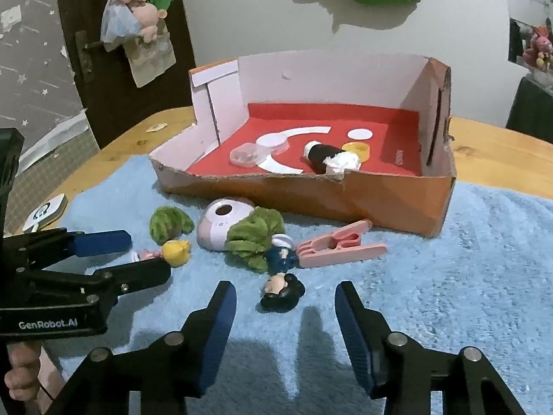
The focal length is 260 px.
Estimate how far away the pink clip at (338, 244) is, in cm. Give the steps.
True size: about 2.4 cm
Endpoints: (334, 230), (345, 262)
Size in the image = sqrt((345 - 334)^2 + (262 - 230)^2) = 34 px
Distance = focal length * true size / size in the image = 260 * 2.4 / 34 = 18.4 cm
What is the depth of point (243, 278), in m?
0.180
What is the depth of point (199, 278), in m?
0.184
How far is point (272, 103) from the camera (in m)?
0.372
